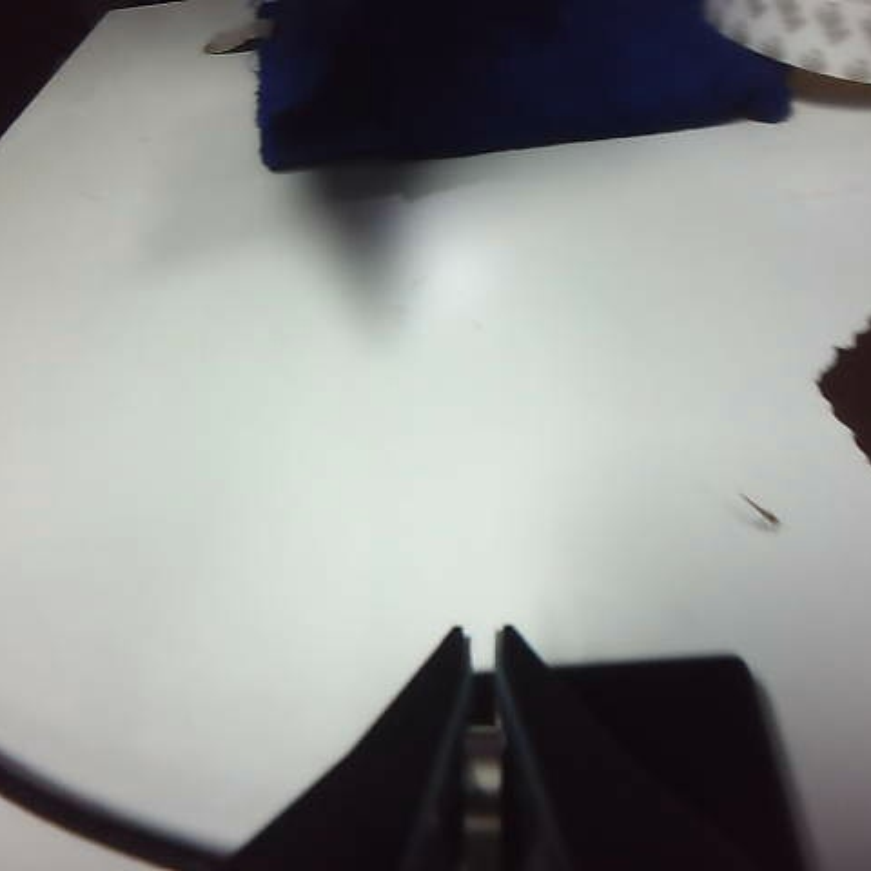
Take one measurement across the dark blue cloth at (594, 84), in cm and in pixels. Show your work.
Physical size ≈ 21.5 cm
Edges: (262, 84), (784, 84)
Size in the image = 784 − 262 = 522 px
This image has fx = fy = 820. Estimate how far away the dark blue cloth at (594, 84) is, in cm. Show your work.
Depth = focal length × physical size / size in the image = 820 × 21.5 / 522 = 33.8 cm
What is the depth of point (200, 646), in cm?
17.7
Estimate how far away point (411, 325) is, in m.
0.24
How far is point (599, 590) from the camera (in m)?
0.17
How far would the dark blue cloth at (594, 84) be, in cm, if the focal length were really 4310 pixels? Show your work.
Depth = focal length × physical size / size in the image = 4310 × 21.5 / 522 = 177.5 cm
